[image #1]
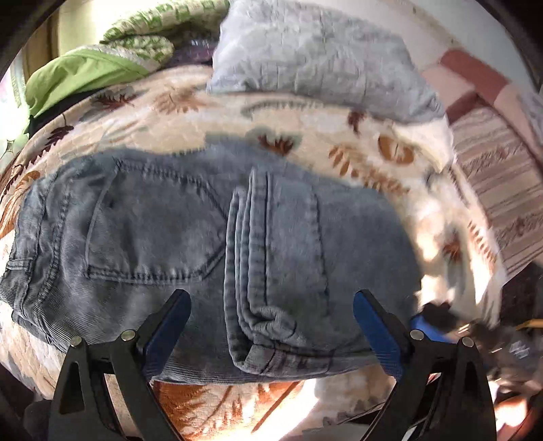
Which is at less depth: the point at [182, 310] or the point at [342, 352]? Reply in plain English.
In this photo, of the point at [182, 310] and the point at [342, 352], the one closer to the camera is the point at [182, 310].
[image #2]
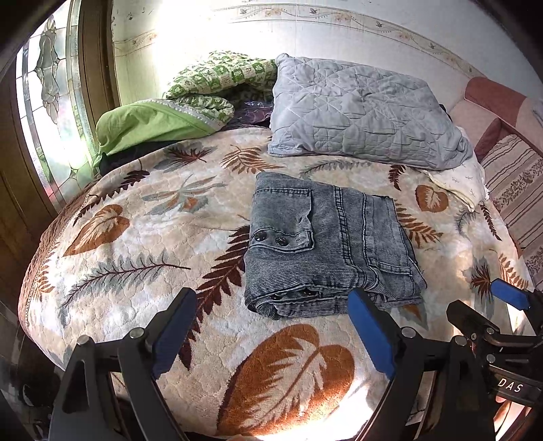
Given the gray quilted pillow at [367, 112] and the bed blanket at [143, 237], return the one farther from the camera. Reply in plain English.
Of the two, the gray quilted pillow at [367, 112] and the bed blanket at [143, 237], the farther is the gray quilted pillow.
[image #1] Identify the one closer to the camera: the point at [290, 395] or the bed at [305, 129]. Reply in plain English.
Of the point at [290, 395] and the bed at [305, 129], the one in front from the camera's view is the point at [290, 395].
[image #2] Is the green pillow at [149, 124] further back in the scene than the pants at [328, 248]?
yes
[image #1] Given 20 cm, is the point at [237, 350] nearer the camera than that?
yes
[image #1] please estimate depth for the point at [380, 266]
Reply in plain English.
The z-distance from the camera to the point at [380, 266] is 18.6 cm.
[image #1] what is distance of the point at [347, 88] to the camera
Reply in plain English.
The point at [347, 88] sits 37.3 cm from the camera.
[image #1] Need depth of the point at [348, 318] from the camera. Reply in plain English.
The point at [348, 318] lies at roughly 15.3 cm from the camera.
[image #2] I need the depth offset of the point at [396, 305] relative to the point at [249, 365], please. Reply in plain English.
The point at [396, 305] is more remote from the camera than the point at [249, 365] by 3.0 cm.
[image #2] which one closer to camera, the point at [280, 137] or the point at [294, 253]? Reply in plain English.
Comparing the point at [280, 137] and the point at [294, 253], the smaller distance from the camera belongs to the point at [294, 253].
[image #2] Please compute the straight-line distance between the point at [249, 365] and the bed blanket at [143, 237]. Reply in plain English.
The distance of the point at [249, 365] from the bed blanket at [143, 237] is about 24.7 cm.
